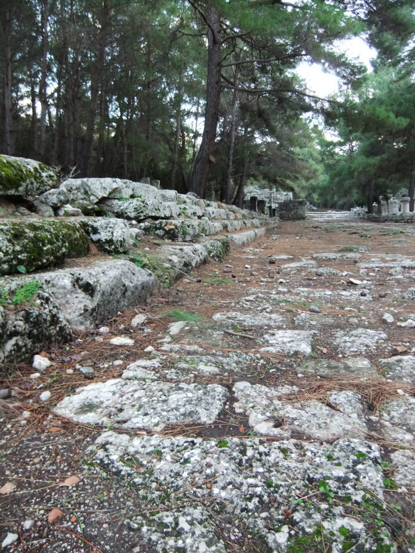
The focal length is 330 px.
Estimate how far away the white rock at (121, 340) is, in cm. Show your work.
Edge pixels: (109, 340), (133, 342)
Actual size ≈ 13.6 cm
Size in the image = √((133 − 109)² + (342 − 340)²) = 24 px
Distance = focal length × actual size ÷ size in the image = 330 × 13.6 ÷ 24 = 187.0 cm
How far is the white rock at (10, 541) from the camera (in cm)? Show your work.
Edge pixels: (12, 532), (2, 548)
Actual size ≈ 4.1 cm
Size in the image = √((12 − 2)² + (548 − 532)²) = 19 px
Distance = focal length × actual size ÷ size in the image = 330 × 4.1 ÷ 19 = 71.2 cm
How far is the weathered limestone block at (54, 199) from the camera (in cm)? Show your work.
Edge pixels: (34, 204), (65, 189)
Actual size ≈ 30.4 cm
Size in the image = √((65 − 34)² + (204 − 189)²) = 34 px
Distance = focal length × actual size ÷ size in the image = 330 × 30.4 ÷ 34 = 295.1 cm
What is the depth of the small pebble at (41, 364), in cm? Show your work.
Edge pixels: (32, 363), (52, 363)
Actual size ≈ 9.2 cm
Size in the image = 52 − 32 = 20 px
Distance = focal length × actual size ÷ size in the image = 330 × 9.2 ÷ 20 = 151.8 cm
